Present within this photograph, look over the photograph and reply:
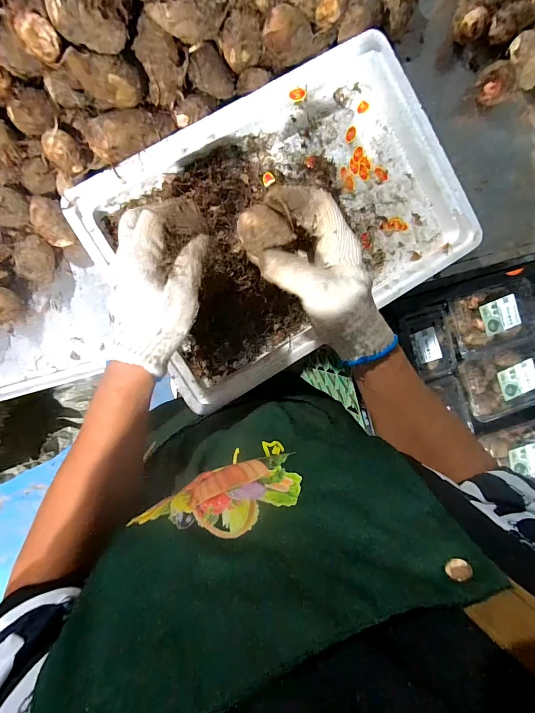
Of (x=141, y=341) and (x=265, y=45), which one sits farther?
(x=265, y=45)

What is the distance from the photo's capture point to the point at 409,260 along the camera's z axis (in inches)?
18.45

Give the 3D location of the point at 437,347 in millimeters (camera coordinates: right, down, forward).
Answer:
(315, -16, 624)

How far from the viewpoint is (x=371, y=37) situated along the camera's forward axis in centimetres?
42.0

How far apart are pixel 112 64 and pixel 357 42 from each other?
0.957ft

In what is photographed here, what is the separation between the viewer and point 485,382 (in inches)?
26.83

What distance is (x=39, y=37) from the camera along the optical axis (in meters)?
0.33

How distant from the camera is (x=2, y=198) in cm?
37.8

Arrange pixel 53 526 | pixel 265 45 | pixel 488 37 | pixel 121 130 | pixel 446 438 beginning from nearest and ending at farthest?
pixel 53 526 < pixel 446 438 < pixel 121 130 < pixel 265 45 < pixel 488 37

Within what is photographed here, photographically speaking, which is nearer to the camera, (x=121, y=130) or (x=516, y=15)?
(x=121, y=130)

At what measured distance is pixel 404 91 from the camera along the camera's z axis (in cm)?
43.0

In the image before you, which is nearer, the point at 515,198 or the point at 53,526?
the point at 53,526

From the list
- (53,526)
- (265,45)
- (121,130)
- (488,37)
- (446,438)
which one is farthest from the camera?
(488,37)

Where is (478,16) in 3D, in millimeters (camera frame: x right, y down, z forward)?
(269, -434, 438)

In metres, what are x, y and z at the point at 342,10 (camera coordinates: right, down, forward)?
(0.094, -0.431, 0.431)

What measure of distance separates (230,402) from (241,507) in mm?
190

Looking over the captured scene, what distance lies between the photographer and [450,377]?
65.7cm

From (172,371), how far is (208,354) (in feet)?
0.18

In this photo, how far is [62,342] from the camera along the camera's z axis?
43.5 centimetres

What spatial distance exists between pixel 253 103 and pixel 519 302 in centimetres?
61.1

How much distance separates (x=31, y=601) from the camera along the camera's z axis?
24.0 centimetres

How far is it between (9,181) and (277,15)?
36.3 centimetres

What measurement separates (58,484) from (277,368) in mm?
251
